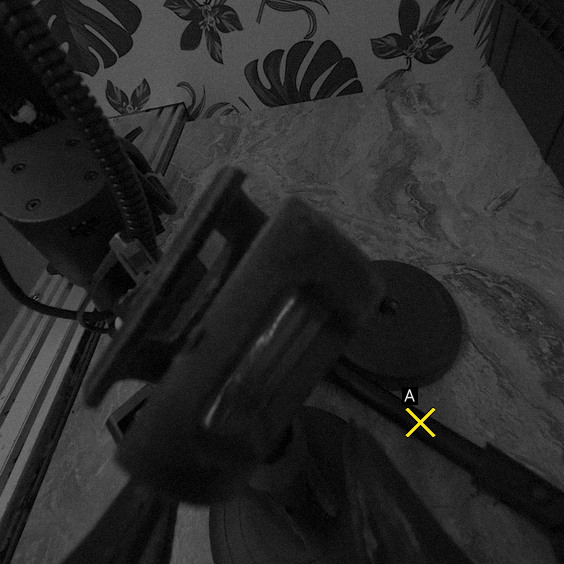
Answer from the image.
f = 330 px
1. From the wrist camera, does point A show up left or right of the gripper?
right
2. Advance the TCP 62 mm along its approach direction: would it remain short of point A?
Yes
